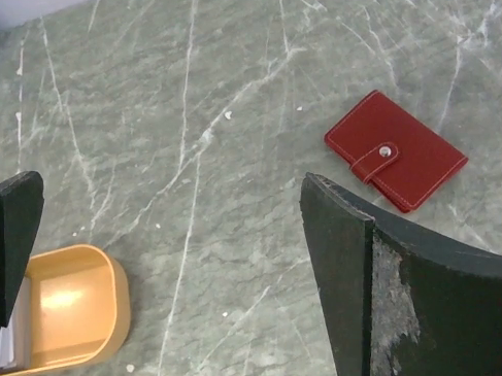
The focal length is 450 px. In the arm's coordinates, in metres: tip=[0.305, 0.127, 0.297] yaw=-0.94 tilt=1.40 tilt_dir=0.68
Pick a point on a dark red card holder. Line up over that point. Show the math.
Dark red card holder: at (402, 159)
Where the gripper would land: (272, 312)
Gap right in the image: about 0.130 m
Gap up in the image: about 0.122 m
Image right, in the arm's axes = (cos(yaw), sin(yaw)) = (cos(-0.94), sin(-0.94)) = (0.590, -0.808)
Image up, in the arm's axes = (-sin(yaw), cos(yaw)) = (0.808, 0.590)
Move = gap right * image right + gap up * image up = 0.130 * (0.590, -0.808) + 0.122 * (0.808, 0.590) = (0.175, -0.033) m
Target = tip + move = (0.305, 0.127) + (0.175, -0.033) = (0.480, 0.094) m
Distance to move = sqrt(0.175^2 + (-0.033)^2) = 0.178 m
Lined up before the move (within 0.02 m)? 0.178 >= 0.02, so no
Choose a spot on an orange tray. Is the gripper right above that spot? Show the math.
Orange tray: at (80, 302)
Where the gripper would land: (272, 312)
Gap right in the image: about -0.184 m
Gap up in the image: about 0.016 m
Image right, in the arm's axes = (cos(yaw), sin(yaw)) = (cos(-0.94), sin(-0.94)) = (0.590, -0.808)
Image up, in the arm's axes = (-sin(yaw), cos(yaw)) = (0.808, 0.590)
Move = gap right * image right + gap up * image up = -0.184 * (0.590, -0.808) + 0.016 * (0.808, 0.590) = (-0.096, 0.158) m
Target = tip + move = (0.305, 0.127) + (-0.096, 0.158) = (0.209, 0.285) m
Distance to move = sqrt((-0.096)^2 + 0.158^2) = 0.185 m
Lined up (within 0.02 m)? 0.185 >= 0.02, so no
